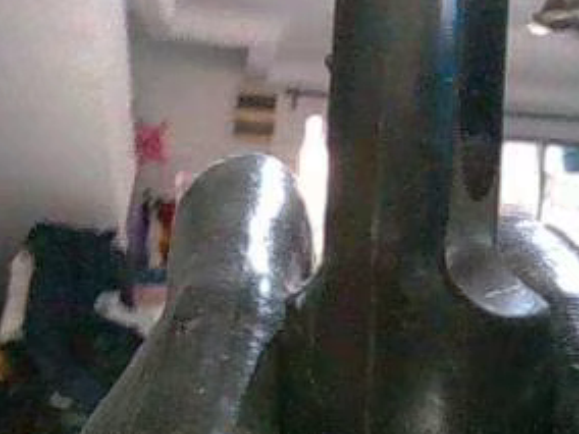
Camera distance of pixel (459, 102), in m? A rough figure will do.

0.06 metres

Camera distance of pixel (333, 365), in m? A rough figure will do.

0.06 metres

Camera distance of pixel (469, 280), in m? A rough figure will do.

0.06 metres

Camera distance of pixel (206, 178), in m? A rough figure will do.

0.10 metres

